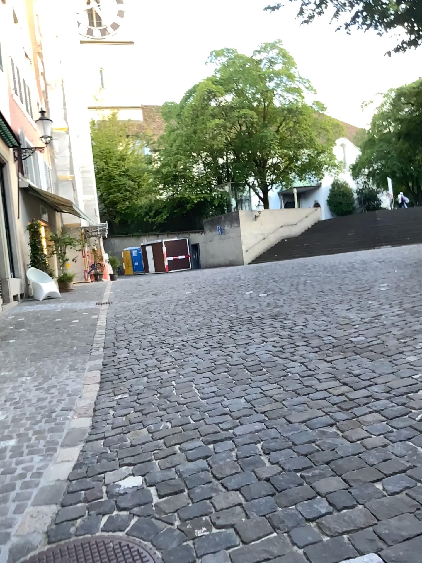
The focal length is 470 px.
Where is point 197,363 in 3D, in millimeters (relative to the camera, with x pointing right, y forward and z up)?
(-121, 4645, -864)

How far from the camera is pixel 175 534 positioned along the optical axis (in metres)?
2.02

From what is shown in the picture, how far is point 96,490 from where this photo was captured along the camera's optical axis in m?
2.48

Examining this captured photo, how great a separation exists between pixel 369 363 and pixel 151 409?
180cm

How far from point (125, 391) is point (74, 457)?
1.17 meters

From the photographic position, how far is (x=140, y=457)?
277cm

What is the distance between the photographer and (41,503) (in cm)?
242

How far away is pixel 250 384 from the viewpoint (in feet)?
12.4

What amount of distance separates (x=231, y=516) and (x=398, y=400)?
1.50m

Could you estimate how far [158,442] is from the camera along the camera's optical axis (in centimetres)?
294

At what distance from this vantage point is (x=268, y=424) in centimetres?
295

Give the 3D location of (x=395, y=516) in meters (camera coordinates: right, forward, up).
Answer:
(0.77, 1.94, -1.00)

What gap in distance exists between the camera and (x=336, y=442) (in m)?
2.61

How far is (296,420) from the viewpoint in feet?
9.70

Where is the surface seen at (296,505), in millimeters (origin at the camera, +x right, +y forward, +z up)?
(384, 2082, -1020)
